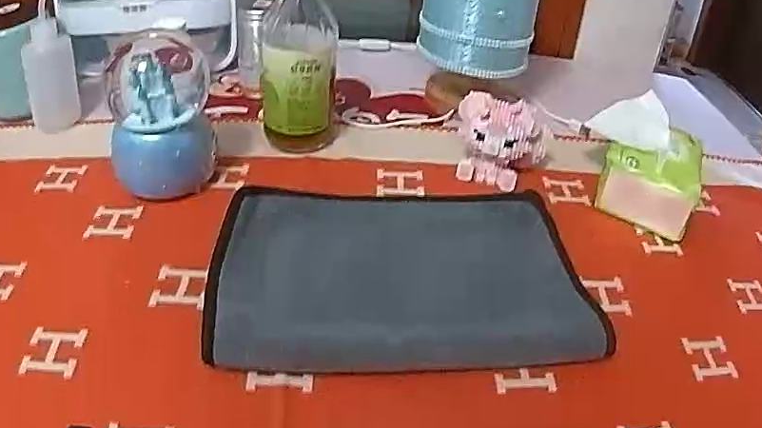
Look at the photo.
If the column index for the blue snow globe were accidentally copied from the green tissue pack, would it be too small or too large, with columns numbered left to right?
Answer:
too large
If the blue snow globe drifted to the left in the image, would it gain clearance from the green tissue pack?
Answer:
yes
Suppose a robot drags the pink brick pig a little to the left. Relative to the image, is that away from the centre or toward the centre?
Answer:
toward the centre
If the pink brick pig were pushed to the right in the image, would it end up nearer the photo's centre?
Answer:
no
